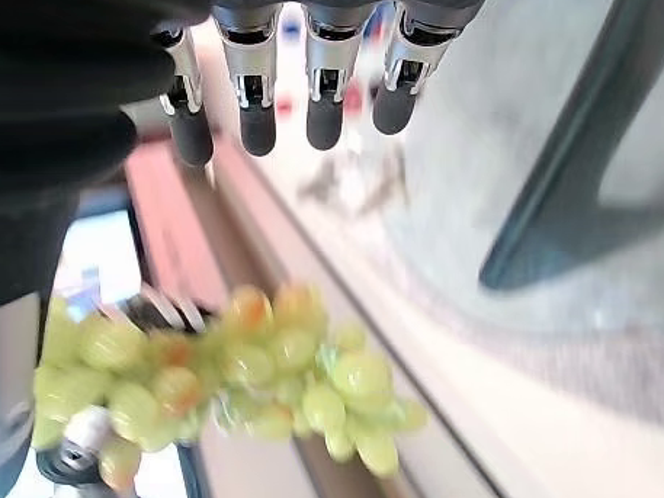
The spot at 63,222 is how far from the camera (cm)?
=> 5.7 cm
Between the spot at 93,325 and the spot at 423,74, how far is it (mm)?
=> 159 mm
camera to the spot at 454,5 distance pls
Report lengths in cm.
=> 8.5 cm
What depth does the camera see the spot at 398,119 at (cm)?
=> 17.2 cm
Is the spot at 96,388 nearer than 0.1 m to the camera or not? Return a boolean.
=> false
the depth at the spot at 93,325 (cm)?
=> 18.4 cm
